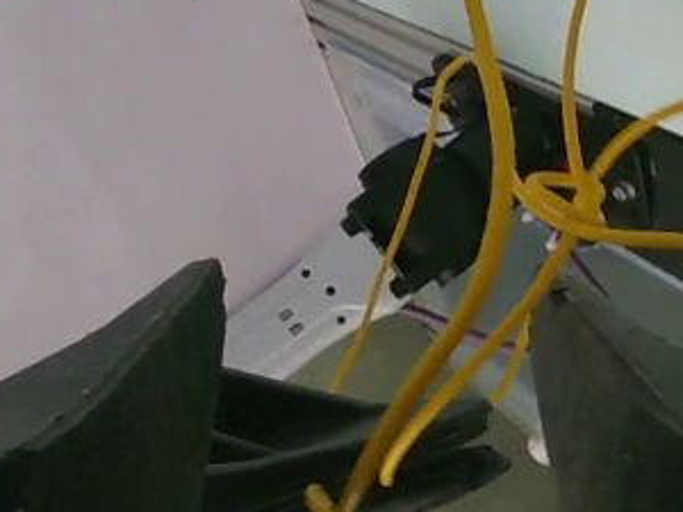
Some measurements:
Operator: At what distance from the camera does the spot at (253, 447) appear (cm)?
Robot: 16.6
Operator: At what distance from the camera does the spot at (613, 449) appear (cm)?
Robot: 9.8
Operator: At what distance from the camera does the spot at (379, 112) appear (cm)?
Robot: 82.5
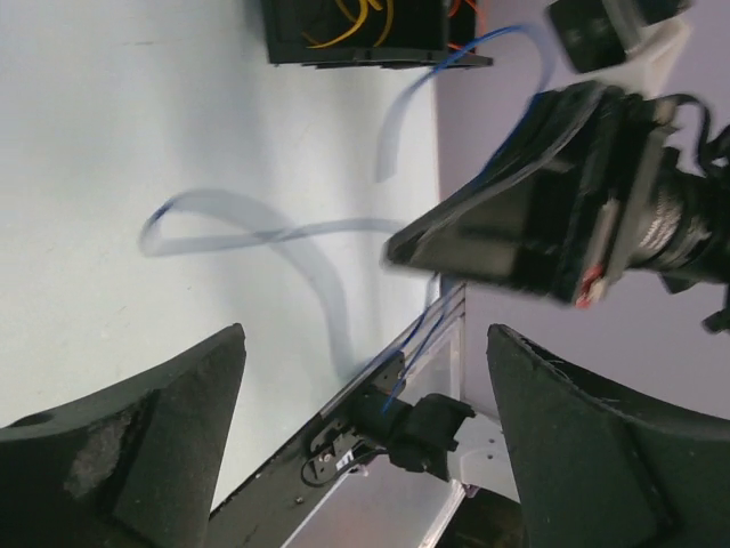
Operator: At what distance from the camera does the spot at (119, 335) appear (cm)?
Robot: 31.3
Operator: At what distance from the camera does the spot at (365, 109) appear (cm)?
Robot: 48.1
Operator: At what distance from the camera does the spot at (75, 521) appear (cm)?
Robot: 6.6
